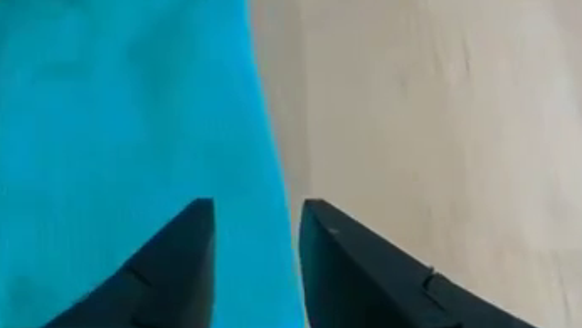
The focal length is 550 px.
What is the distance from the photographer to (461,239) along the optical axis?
0.598 feet

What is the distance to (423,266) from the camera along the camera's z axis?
0.254 ft

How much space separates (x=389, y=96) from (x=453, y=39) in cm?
3.6

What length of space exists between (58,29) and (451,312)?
0.510ft

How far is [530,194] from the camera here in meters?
0.191

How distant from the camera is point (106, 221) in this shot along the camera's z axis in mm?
155

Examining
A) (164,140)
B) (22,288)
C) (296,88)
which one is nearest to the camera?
(22,288)

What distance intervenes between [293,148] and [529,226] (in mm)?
78

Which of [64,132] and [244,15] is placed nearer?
[64,132]

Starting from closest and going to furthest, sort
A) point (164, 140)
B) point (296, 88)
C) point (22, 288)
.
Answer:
1. point (22, 288)
2. point (164, 140)
3. point (296, 88)

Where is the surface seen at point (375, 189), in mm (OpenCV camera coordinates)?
(26, 8, 183)

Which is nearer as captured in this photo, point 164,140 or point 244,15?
point 164,140

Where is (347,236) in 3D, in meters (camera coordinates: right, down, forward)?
(0.008, 0.011, 0.086)

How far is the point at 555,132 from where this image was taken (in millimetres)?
201

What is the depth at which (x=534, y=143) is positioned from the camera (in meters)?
0.198

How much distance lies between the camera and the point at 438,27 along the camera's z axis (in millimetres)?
208

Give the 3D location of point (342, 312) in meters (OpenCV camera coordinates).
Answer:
(0.007, 0.020, 0.078)

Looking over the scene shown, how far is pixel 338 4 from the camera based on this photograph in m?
0.205

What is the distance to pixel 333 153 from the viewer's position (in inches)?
7.27

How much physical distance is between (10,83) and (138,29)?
4.6 centimetres

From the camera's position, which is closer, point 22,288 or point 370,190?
point 22,288

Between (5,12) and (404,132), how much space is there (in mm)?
142

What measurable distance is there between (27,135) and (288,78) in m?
0.089
